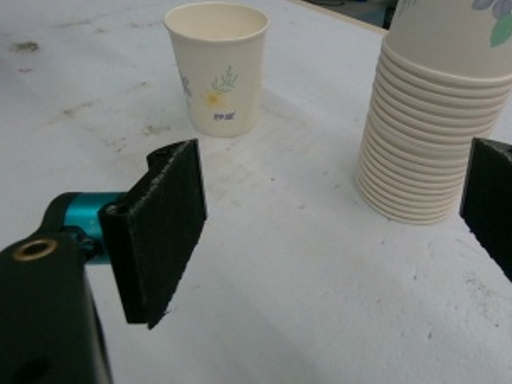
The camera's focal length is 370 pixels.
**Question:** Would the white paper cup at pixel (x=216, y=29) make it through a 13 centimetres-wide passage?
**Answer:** yes

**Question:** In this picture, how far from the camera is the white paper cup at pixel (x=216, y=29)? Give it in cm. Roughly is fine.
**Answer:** around 28 centimetres

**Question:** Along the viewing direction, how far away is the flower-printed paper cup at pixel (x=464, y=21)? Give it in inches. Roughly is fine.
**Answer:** around 6 inches

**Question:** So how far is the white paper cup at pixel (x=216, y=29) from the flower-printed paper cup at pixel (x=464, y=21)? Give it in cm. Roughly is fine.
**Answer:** around 19 centimetres

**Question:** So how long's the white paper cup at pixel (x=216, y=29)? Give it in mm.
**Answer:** around 99 millimetres

